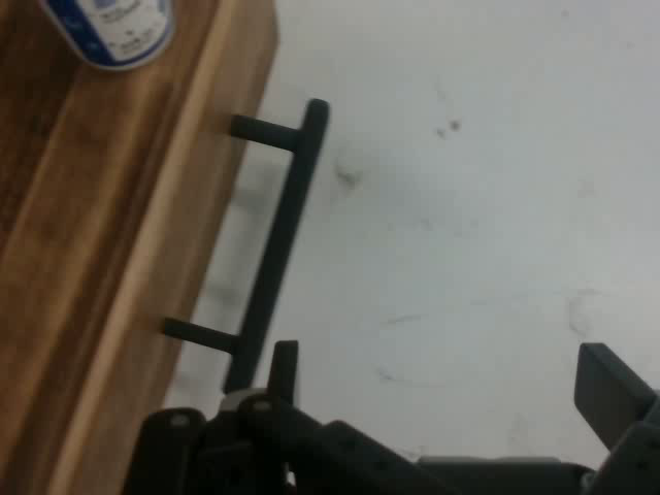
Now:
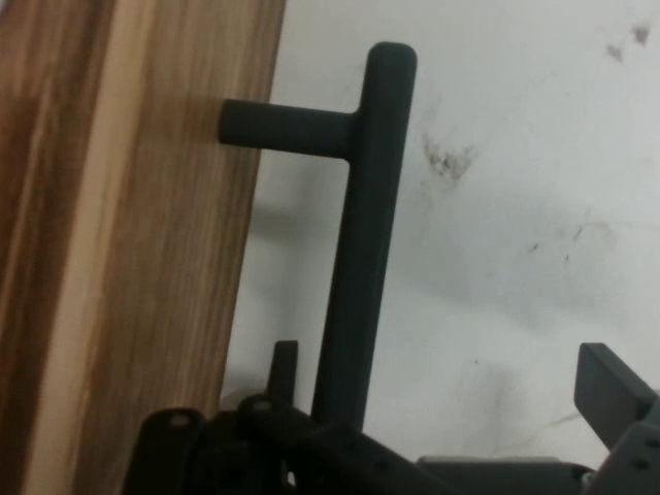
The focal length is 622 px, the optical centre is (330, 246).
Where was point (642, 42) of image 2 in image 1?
[456, 130]
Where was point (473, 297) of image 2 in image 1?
[353, 250]
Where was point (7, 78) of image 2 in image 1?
[165, 76]
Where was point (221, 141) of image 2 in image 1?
[231, 135]
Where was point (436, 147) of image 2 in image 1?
[342, 169]
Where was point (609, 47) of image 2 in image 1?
[438, 129]
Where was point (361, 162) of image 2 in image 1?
[298, 151]
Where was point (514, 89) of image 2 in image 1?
[387, 144]
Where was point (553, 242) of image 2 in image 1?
[398, 226]
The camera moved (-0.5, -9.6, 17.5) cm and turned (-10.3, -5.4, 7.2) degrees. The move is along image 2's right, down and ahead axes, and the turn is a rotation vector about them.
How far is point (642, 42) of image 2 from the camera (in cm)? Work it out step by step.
In image 1: (456, 130)
Lens distortion: small
With the camera's turn undone = (456, 130) rotated by (10.3, 5.4, -7.2) degrees = (503, -16)
Disparity in x = 503 − 642 = -139 px
Pixels from centre = 503 − 330 = 173 px
Depth = (focal length × move right − pixels from centre × move ahead) / disparity = (622 × (-0.5) − 173 × 17.5) / (-139) = (-311 − 3027.5) / (-139) = -3338.5 / (-139) = 24.0 cm
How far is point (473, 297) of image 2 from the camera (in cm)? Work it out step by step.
In image 1: (353, 250)
Lens distortion: small
With the camera's turn undone = (353, 250) rotated by (10.3, 5.4, -7.2) degrees = (406, 130)
Disparity in y = 130 − 297 = -167 px
Pixels from centre = 130 − 246 = -116 px
Depth = (focal length × move down − pixels from centre × move ahead) / disparity = (622 × (-9.6) − (-116) × 17.5) / (-167) = (-5971.2 − (-2030)) / (-167) = -3941.2 / (-167) = 23.6 cm
